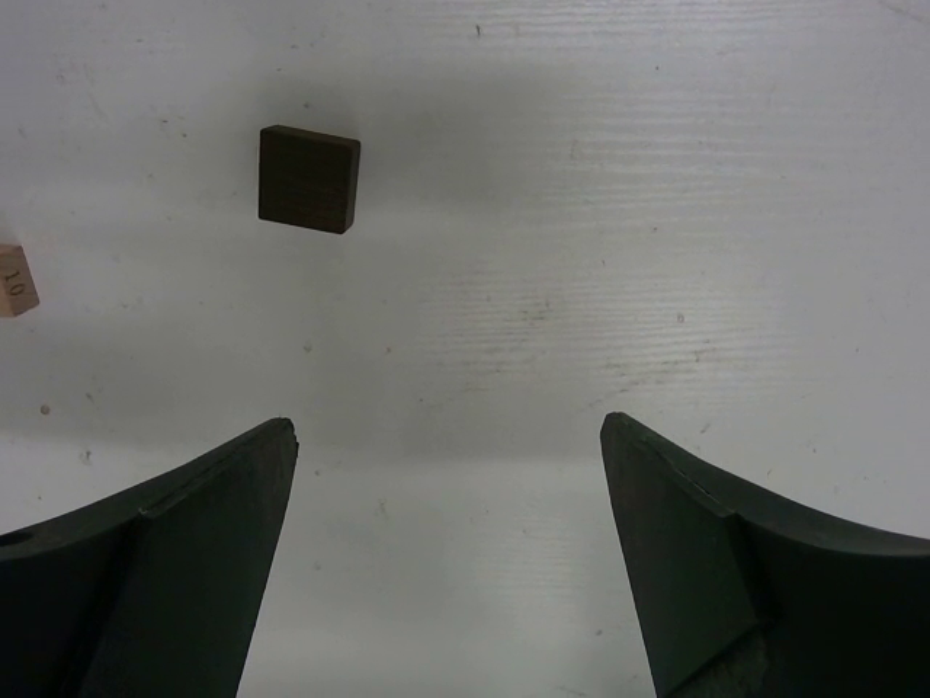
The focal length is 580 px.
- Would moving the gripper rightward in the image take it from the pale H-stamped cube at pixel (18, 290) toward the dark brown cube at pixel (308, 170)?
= yes
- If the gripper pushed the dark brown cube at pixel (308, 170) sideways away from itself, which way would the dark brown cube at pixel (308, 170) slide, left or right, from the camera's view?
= left
